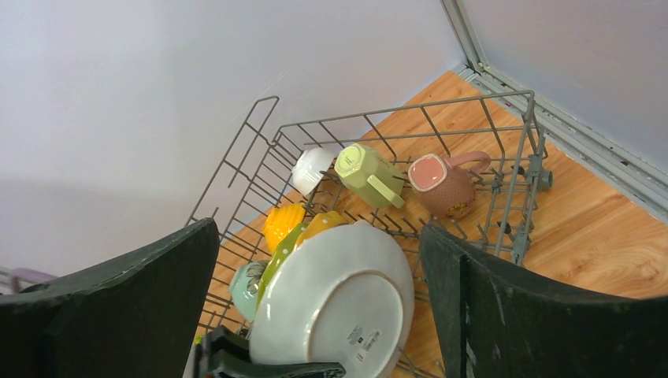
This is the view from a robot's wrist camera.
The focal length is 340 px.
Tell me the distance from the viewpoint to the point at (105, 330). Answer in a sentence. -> It's about 7.7 cm away.
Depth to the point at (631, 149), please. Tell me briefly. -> Close to 48.6 cm.
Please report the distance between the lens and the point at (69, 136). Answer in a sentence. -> It's 67.8 cm away.
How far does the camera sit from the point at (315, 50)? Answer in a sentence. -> It's 68.9 cm away.
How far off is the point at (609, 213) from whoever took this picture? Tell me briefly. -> Looks like 42.8 cm.
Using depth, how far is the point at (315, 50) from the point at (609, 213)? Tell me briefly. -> Approximately 56.3 cm.
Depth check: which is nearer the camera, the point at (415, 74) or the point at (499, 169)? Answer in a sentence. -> The point at (499, 169) is closer.
